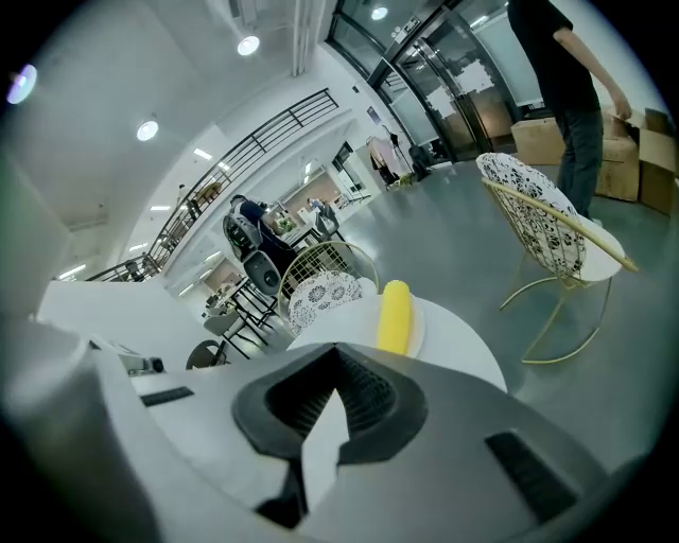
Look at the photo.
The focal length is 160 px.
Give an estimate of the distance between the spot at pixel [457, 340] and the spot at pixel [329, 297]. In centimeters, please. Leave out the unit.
66.4
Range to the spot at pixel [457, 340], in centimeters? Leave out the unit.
18.7
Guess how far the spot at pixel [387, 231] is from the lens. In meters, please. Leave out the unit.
2.314
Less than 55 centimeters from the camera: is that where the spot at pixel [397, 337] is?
yes
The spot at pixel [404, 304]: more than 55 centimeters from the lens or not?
no
